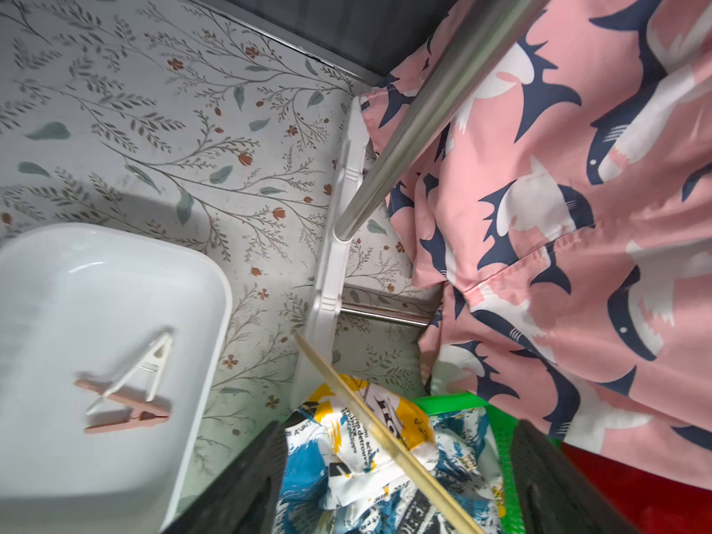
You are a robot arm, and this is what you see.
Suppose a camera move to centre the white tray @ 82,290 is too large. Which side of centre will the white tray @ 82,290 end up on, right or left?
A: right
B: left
A: right
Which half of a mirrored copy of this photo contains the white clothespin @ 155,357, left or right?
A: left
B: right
B: right
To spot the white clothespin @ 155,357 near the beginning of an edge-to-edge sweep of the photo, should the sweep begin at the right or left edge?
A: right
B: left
B: left
